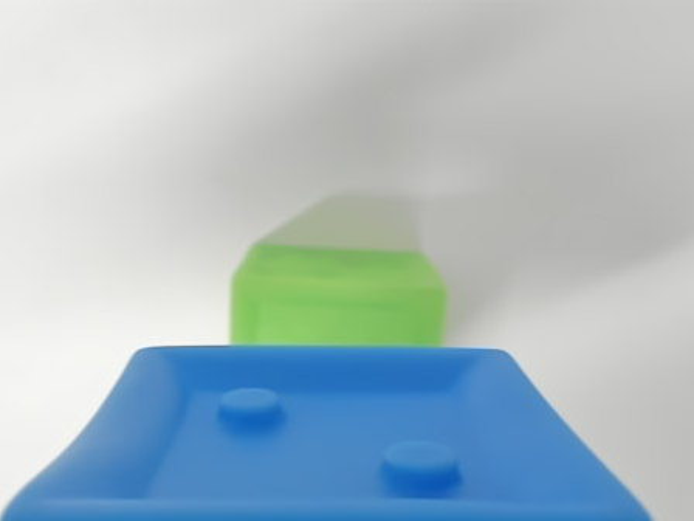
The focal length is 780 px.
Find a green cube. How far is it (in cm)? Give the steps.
Pixel: (296, 295)
Endpoints: (233, 293), (445, 296)
Size in the image = √((445 - 233)² + (296 - 293)²) = 212 px
True size ≈ 5.2 cm
Distance = focal length × true size / size in the image = 780 × 5.2 / 212 = 19.1 cm
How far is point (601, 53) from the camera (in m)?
0.226
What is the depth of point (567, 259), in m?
0.243
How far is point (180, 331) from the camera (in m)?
0.250
